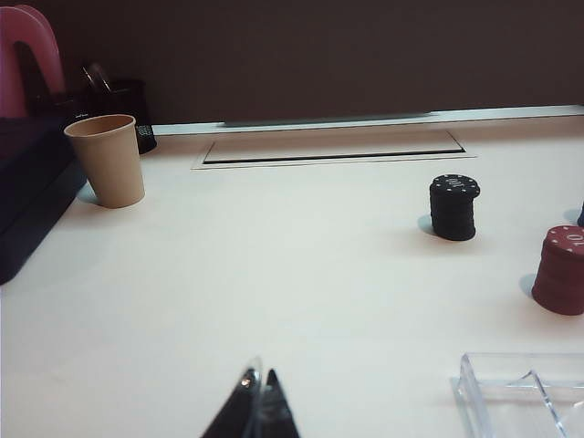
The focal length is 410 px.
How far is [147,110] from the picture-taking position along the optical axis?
66.1 cm

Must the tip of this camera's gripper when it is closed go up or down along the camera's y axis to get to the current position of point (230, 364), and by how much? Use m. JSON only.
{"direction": "down", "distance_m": 0.061}

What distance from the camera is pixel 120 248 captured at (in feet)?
1.38

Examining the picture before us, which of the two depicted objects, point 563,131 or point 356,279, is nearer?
point 356,279

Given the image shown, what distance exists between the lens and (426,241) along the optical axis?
401 millimetres

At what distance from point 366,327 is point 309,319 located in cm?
4.3

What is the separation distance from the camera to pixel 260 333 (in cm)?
30.8

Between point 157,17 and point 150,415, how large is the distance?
0.57m

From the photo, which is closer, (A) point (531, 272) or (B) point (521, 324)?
(B) point (521, 324)

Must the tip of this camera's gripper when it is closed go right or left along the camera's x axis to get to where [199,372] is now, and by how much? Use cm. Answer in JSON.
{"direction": "left", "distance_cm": 5.9}

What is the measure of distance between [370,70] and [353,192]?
255 millimetres

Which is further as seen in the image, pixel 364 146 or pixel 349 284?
pixel 364 146

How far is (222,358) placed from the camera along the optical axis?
0.952 feet

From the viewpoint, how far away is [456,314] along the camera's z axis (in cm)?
31.4

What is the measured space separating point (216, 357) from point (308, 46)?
499mm

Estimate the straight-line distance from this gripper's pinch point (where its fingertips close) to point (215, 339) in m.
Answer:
0.22

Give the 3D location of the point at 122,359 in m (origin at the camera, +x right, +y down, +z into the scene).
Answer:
(-0.125, 0.099, 0.294)

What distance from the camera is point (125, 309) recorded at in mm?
340

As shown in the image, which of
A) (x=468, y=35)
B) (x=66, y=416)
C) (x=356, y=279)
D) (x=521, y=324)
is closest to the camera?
(x=66, y=416)

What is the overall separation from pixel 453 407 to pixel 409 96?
0.53 m

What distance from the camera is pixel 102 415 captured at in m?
0.26

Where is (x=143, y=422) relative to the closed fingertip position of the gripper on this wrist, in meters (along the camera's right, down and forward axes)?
(-0.085, 0.084, 0.156)

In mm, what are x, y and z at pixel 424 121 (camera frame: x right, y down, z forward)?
(213, -168, 709)

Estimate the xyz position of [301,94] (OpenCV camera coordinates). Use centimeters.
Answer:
(0.3, -20.4, 67.1)

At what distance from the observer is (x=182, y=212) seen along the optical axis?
0.48 meters

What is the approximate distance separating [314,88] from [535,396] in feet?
1.75

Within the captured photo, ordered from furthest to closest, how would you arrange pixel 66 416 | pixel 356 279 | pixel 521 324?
1. pixel 356 279
2. pixel 521 324
3. pixel 66 416
